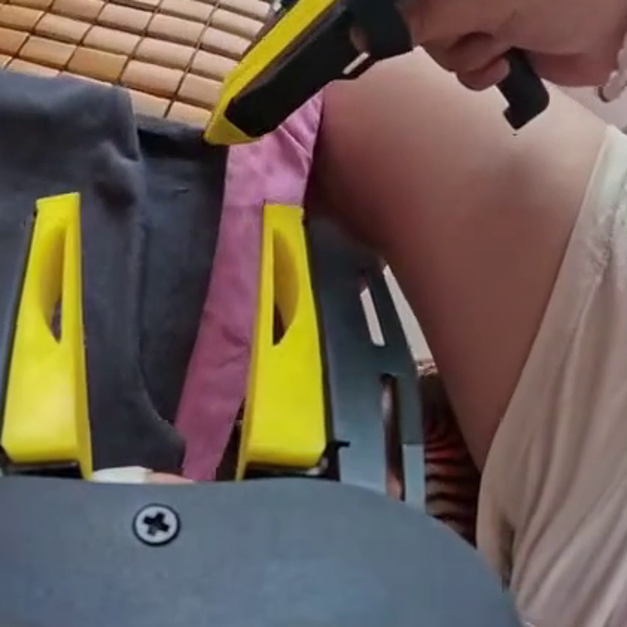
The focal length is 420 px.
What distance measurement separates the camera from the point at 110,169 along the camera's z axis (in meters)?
0.243

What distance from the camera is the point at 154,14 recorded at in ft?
0.905

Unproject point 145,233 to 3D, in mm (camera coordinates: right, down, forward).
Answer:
(-107, -50, 250)

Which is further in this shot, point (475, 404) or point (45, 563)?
point (475, 404)

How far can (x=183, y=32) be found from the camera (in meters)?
0.283

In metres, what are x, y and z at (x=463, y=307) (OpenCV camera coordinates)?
(0.101, 0.000, 0.284)

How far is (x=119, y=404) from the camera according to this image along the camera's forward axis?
0.766 ft

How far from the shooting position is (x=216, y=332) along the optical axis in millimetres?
284

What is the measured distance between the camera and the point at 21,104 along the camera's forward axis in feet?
0.703

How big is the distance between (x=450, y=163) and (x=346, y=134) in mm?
100

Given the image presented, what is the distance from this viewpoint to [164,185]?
0.261 meters

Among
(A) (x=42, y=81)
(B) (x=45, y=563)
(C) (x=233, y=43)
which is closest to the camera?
(B) (x=45, y=563)

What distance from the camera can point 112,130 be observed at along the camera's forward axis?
24.3 centimetres

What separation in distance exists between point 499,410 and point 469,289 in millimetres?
80

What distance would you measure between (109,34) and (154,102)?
0.272ft

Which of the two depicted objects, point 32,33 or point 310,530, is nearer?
point 310,530

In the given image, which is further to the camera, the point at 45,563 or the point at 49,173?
the point at 49,173

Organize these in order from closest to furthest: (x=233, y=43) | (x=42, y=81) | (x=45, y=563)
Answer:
(x=45, y=563) → (x=42, y=81) → (x=233, y=43)

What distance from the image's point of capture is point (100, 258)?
0.772ft

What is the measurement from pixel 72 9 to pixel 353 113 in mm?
268

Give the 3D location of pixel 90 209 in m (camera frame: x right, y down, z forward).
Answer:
(-0.141, -0.063, 0.234)

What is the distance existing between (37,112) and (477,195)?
31.0 centimetres
